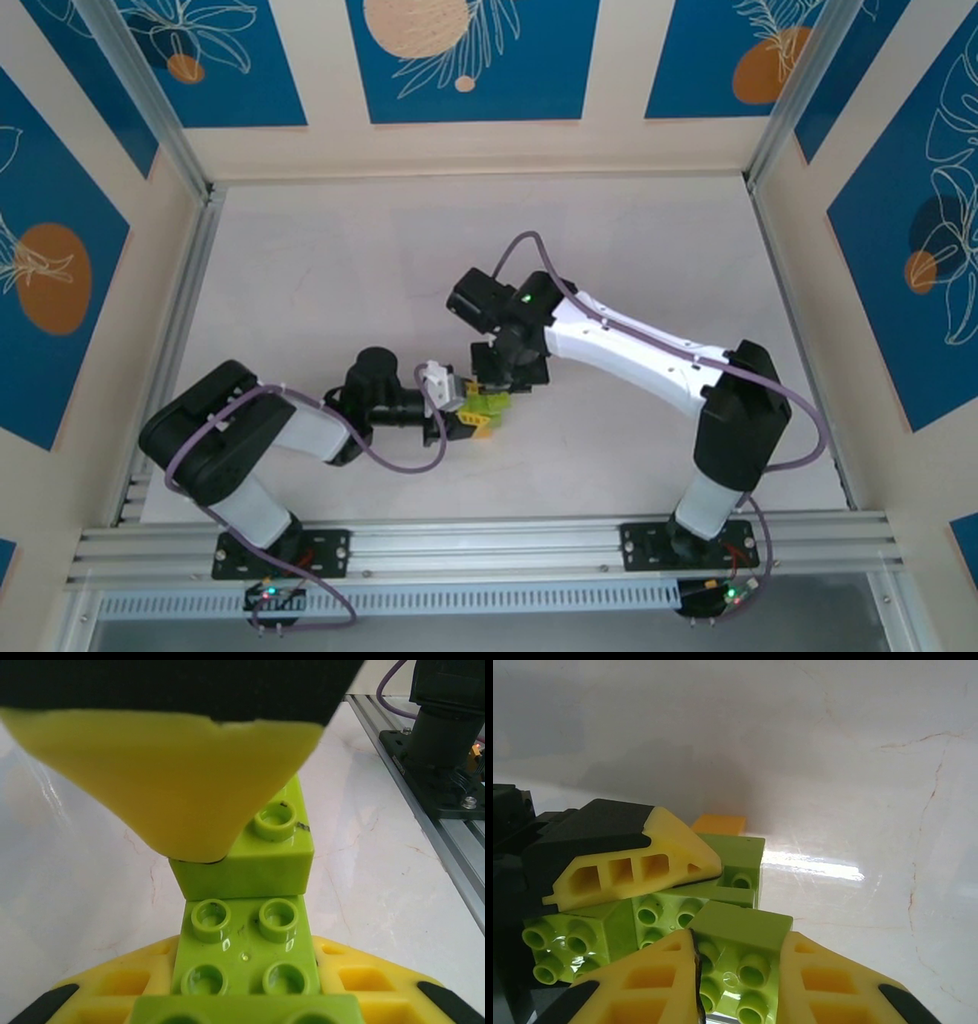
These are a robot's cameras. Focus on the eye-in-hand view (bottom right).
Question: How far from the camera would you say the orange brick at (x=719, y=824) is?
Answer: ~193 mm.

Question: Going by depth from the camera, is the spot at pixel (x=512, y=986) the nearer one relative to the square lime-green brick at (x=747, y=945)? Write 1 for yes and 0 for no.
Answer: 0

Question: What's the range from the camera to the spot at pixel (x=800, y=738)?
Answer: ~183 mm.

